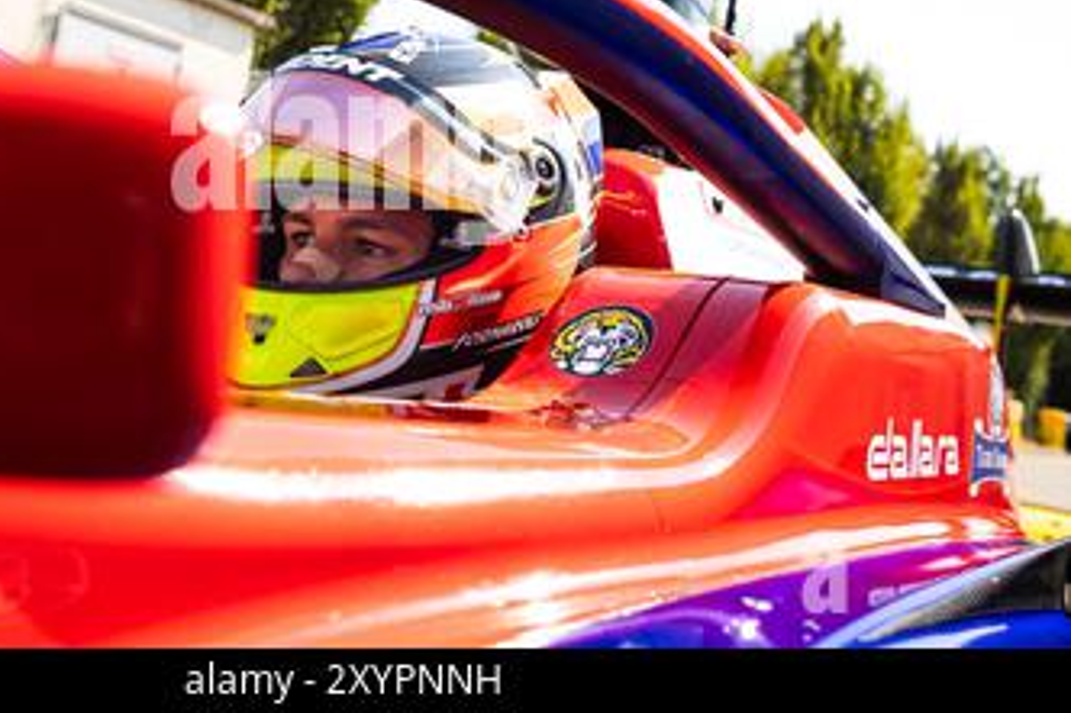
Question: Could you estimate how far the racing helmet at pixel column 411, row 214 is from the camera? Reply in plain English.
Answer: The depth of the racing helmet at pixel column 411, row 214 is 1.33m.

Question: the spot at column 630, row 198 further than 0.8m from cam
Answer: Yes

Question: At what distance from the camera does the open visor at pixel column 379, row 153 appear? Reply in plain English.
Answer: The open visor at pixel column 379, row 153 has a depth from the camera of 1.31m.

Question: what depth is the spot at column 104, row 527 at
Reply in plain English.
Answer: The camera is separated from the spot at column 104, row 527 by 1.01m.

Question: In this picture, how far from the camera is the spot at column 685, row 75? Reply in plain English.
Answer: Looking through the camera, the spot at column 685, row 75 is about 1.13m away.

Question: need distance the racing helmet at pixel column 411, row 214 to the spot at column 701, row 398
Reply in plain English.
Answer: The vector from the racing helmet at pixel column 411, row 214 to the spot at column 701, row 398 has a length of 0.26m.

Question: In this image, is the spot at column 701, row 398 over 0.7m away from the camera?
Answer: Yes

